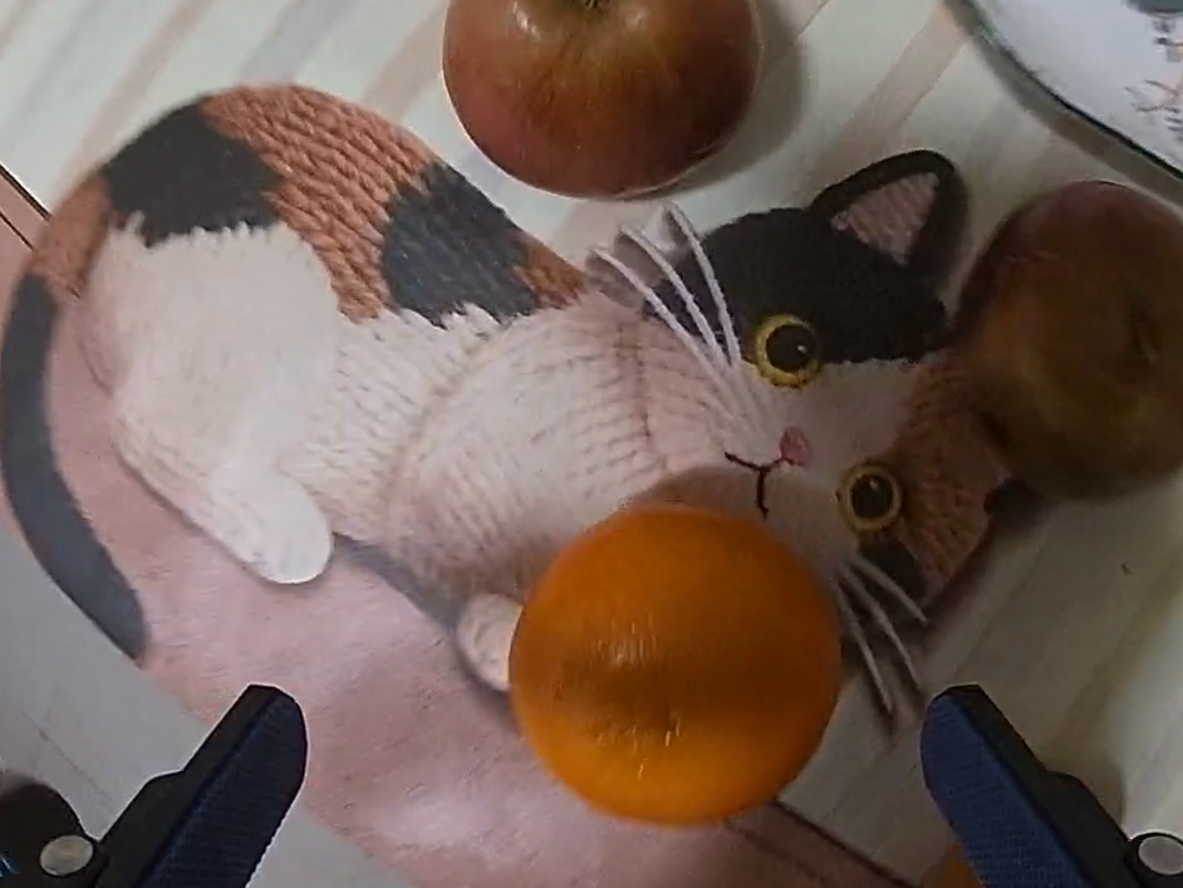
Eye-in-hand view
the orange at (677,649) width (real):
62 millimetres
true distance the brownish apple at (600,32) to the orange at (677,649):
105 millimetres
